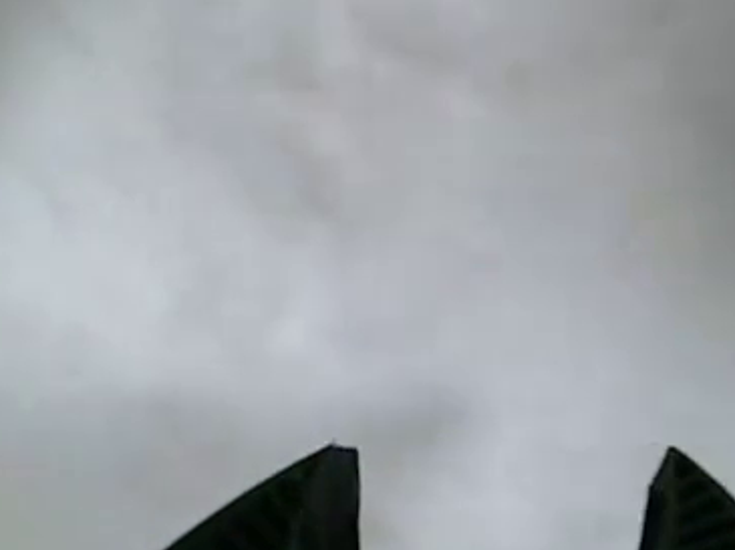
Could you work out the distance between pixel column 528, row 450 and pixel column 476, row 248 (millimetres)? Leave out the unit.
39

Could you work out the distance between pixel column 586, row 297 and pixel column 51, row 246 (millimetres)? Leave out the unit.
92

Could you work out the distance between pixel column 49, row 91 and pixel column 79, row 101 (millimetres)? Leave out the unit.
5

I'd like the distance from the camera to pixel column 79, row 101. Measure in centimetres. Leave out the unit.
15.2

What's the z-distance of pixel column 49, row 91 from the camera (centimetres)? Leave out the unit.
15.2

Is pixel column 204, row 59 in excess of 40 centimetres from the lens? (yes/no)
no

